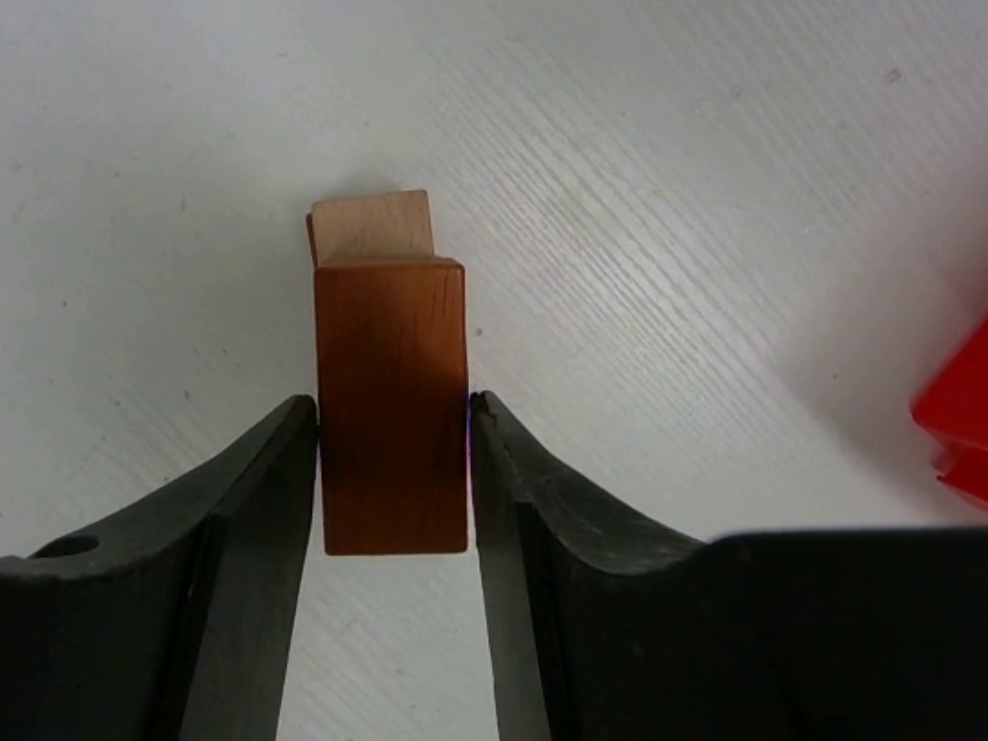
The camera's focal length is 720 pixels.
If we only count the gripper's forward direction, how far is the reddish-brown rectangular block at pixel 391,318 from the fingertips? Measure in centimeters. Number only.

0.8

